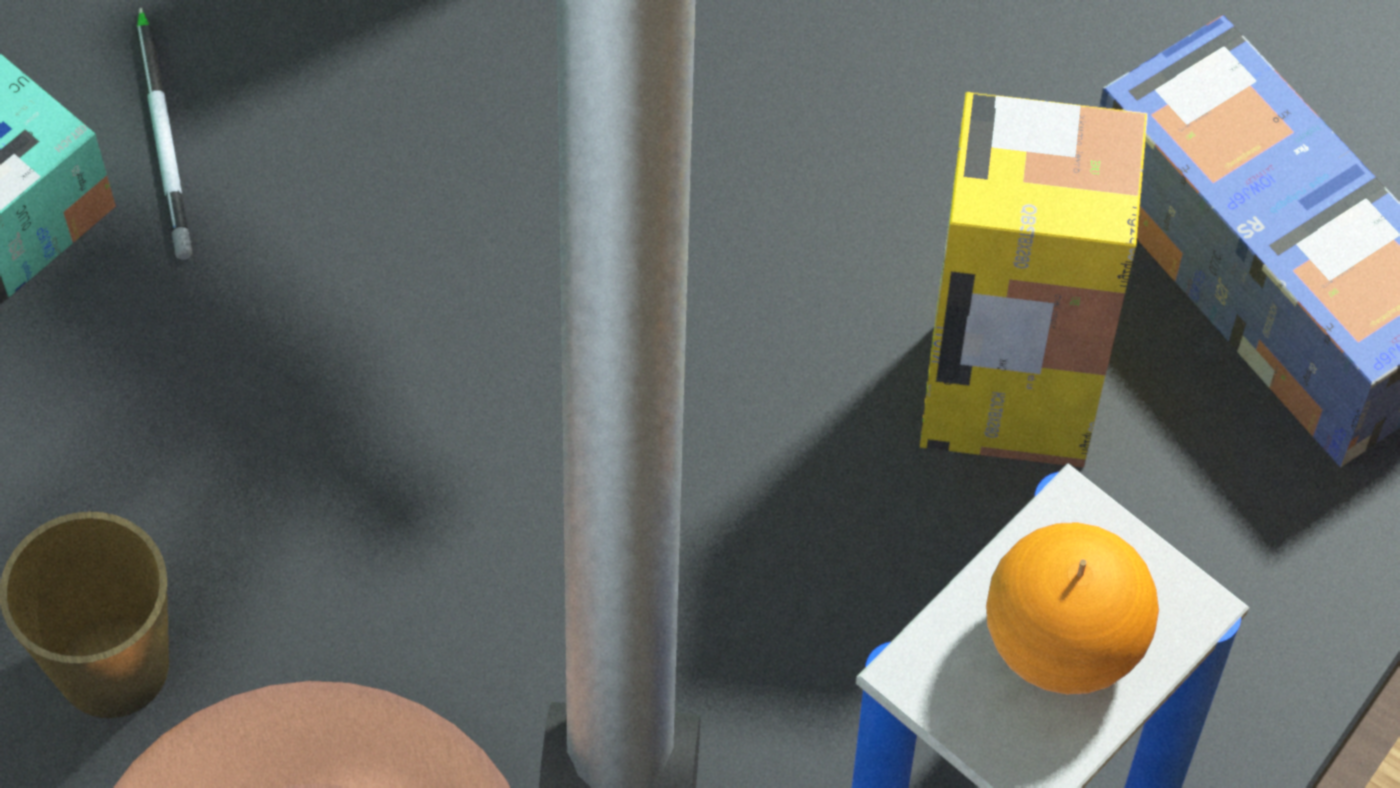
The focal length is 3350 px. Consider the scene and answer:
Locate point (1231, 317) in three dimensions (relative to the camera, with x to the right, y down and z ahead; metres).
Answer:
(0.245, -0.035, 1.544)

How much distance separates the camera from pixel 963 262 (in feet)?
4.544

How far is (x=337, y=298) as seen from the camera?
5.152 feet

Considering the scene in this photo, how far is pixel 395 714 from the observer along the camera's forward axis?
145.3 centimetres

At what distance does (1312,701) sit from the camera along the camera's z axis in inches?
58.09

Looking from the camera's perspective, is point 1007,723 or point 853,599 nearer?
point 1007,723

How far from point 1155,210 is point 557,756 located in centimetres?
43.5

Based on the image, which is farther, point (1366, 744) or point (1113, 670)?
point (1366, 744)

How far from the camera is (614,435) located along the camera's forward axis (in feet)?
3.678

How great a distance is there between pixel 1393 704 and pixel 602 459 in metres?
1.336

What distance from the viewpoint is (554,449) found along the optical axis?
153.3 centimetres

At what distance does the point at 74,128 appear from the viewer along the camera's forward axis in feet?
5.044

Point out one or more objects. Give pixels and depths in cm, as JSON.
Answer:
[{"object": "box", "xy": [1032, 277], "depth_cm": 138.8}, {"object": "pen", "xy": [163, 139], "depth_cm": 160.3}]

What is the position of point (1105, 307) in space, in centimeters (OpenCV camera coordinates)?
(17.0, -3.6, 140.1)

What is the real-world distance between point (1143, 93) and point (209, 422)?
1.489 feet

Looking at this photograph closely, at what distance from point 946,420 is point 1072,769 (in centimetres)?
29.0

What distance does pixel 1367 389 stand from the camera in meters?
1.466

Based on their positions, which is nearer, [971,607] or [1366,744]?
[971,607]
